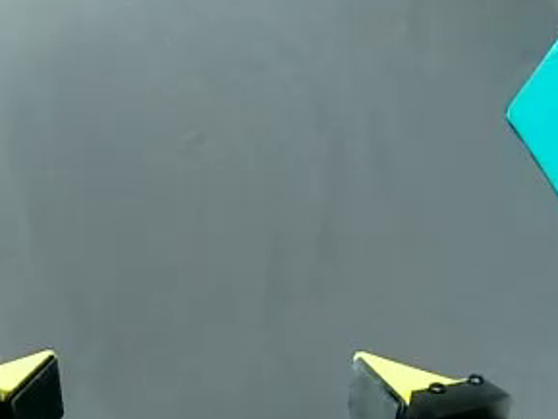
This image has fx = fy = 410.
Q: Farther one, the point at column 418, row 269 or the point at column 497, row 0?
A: The farther one is the point at column 497, row 0.
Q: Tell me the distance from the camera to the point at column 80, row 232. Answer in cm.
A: I'd estimate 40.5 cm.
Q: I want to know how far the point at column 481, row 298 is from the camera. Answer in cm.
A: It's 36.6 cm away.
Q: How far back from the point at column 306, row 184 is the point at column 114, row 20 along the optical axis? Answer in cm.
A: Close to 8.3 cm.
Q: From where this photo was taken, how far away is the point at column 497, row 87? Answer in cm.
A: About 43.0 cm.
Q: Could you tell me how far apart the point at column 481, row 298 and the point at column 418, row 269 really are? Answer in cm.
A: 7.7 cm or so.
